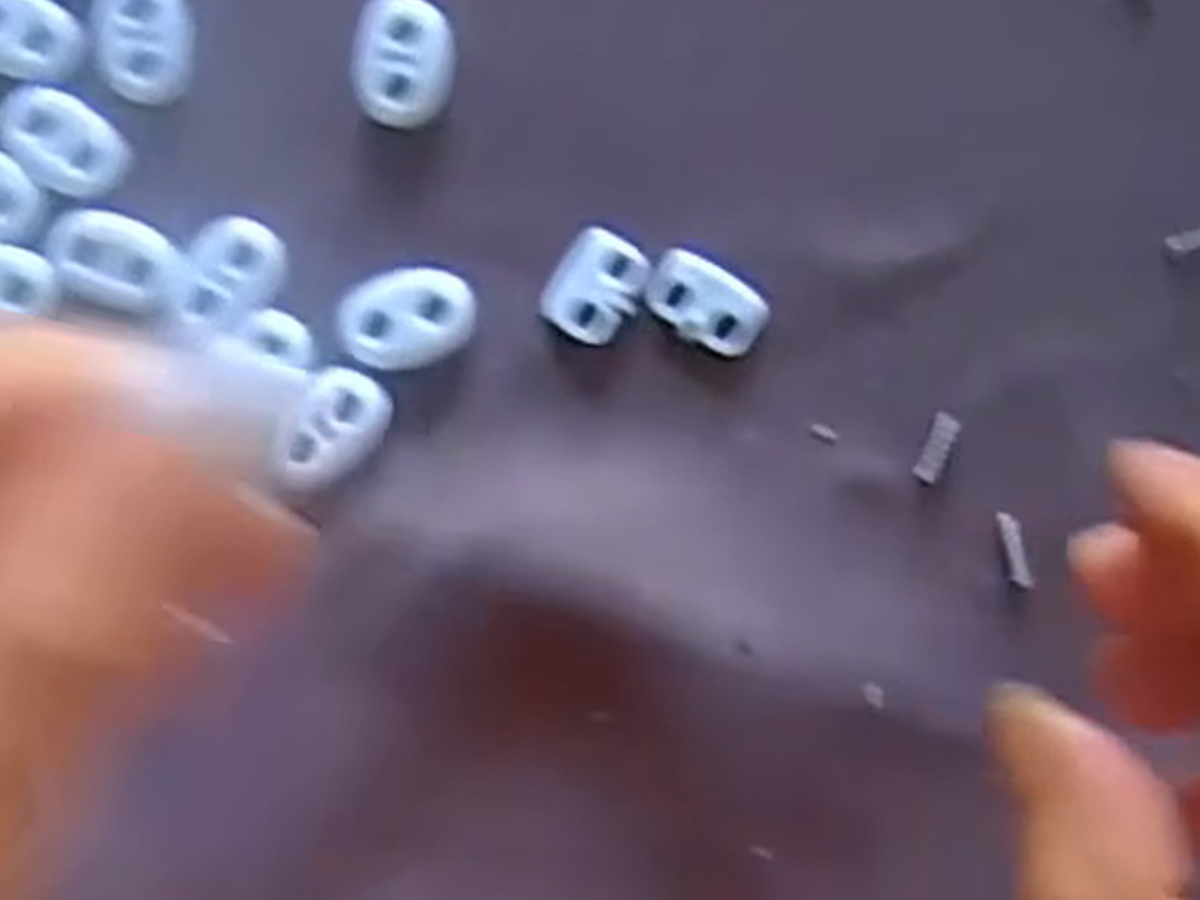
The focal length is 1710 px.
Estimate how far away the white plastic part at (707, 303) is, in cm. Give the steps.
Edges: (652, 272), (760, 335)
True span: about 2.2 cm
Span in the image = sqrt((760 - 652)^2 + (335 - 272)^2) = 125 px
Distance from the camera = focal length * true span / span in the image = 1710 * 2.2 / 125 = 30.1 cm
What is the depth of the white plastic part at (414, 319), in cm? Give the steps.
Edges: (335, 319), (476, 319)
True span: about 2.5 cm
Span in the image = 476 - 335 = 141 px
Distance from the camera = focal length * true span / span in the image = 1710 * 2.5 / 141 = 30.3 cm
